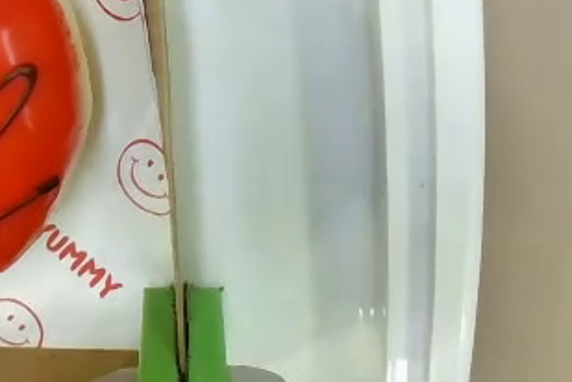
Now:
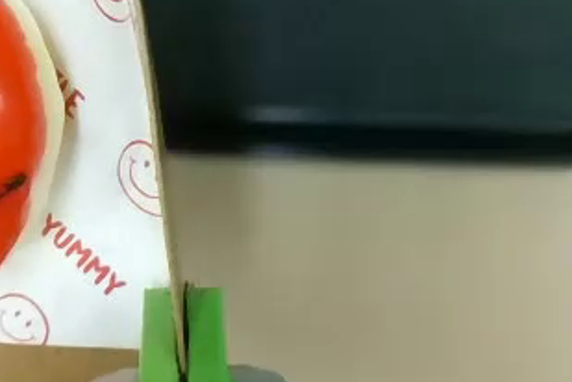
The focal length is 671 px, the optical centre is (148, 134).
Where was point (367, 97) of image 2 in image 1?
out of view
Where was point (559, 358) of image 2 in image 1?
out of view
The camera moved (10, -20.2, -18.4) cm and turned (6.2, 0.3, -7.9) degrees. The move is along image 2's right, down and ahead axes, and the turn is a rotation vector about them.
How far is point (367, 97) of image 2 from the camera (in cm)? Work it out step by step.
Match in image 1: out of view, so can't triangulate
Depth by eye ≈ 25.8 cm
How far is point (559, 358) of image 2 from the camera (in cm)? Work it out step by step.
Match in image 1: out of view, so can't triangulate
Depth by eye ≈ 25.2 cm
